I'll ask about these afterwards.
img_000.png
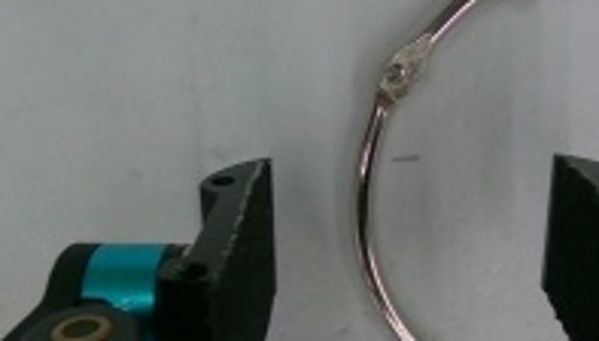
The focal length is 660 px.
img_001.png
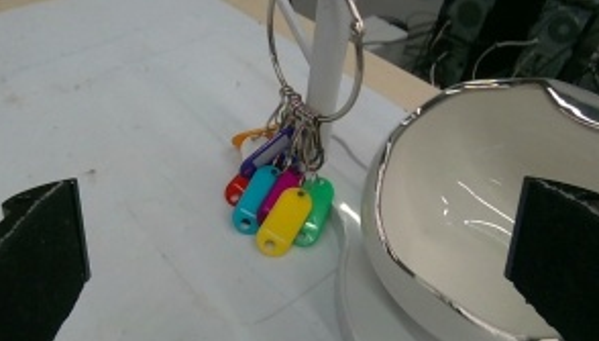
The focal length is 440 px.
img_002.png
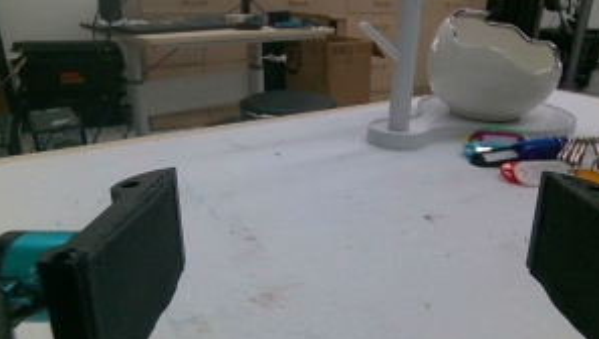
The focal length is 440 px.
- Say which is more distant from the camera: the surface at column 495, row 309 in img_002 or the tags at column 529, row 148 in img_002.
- the tags at column 529, row 148 in img_002
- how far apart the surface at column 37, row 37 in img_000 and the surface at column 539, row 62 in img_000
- around 0.088 m
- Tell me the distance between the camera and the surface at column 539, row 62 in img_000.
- around 0.118 m
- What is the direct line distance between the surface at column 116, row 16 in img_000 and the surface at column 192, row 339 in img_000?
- around 0.068 m
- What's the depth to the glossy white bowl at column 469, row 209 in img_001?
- around 0.261 m
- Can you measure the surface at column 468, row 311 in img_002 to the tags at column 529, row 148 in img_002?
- around 0.225 m
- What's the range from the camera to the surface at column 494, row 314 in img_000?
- around 0.125 m
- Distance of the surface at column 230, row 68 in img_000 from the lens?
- around 0.117 m
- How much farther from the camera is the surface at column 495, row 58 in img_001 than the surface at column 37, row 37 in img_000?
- 1.477 m
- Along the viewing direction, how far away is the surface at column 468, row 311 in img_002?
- around 0.202 m
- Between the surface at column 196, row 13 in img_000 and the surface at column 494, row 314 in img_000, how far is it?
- around 0.078 m
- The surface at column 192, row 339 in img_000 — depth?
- around 0.067 m
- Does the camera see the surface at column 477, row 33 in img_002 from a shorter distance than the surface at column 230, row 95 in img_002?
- yes
